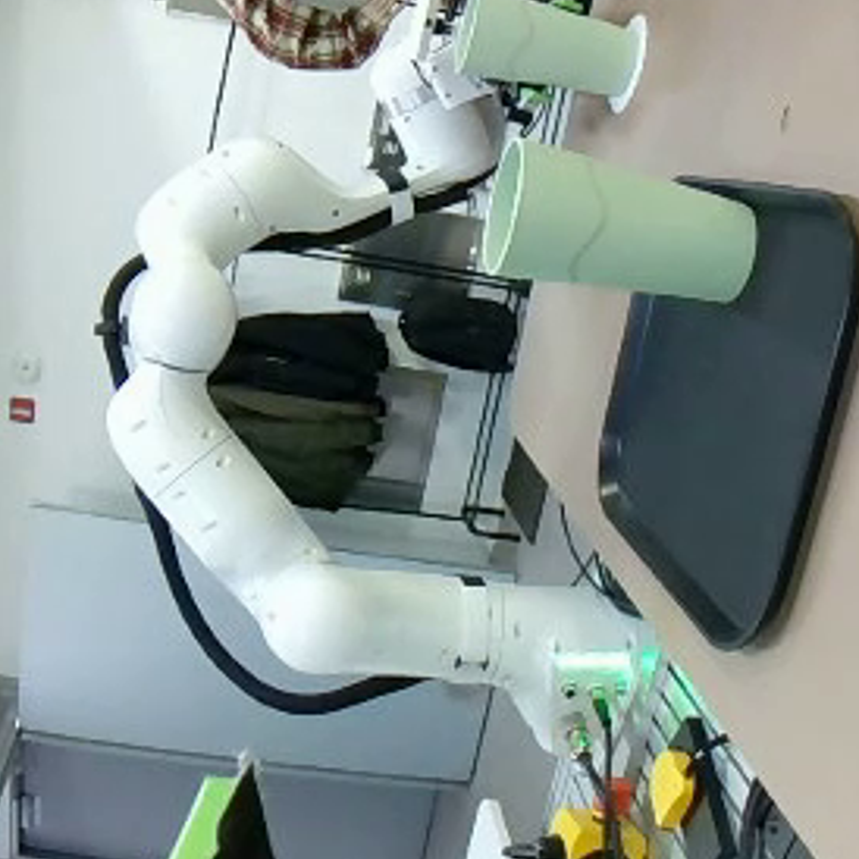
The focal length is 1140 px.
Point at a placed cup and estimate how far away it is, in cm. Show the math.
Location: (575, 217)
Opposite edges: (613, 287), (630, 172)
Size in the image = √((630 − 613)² + (287 − 172)²) = 116 px
Real size ≈ 7.1 cm
Distance = focal length × real size / size in the image = 1140 × 7.1 / 116 = 69.8 cm
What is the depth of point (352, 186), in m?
4.323
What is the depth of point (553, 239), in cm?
65.3
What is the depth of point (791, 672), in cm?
58.2
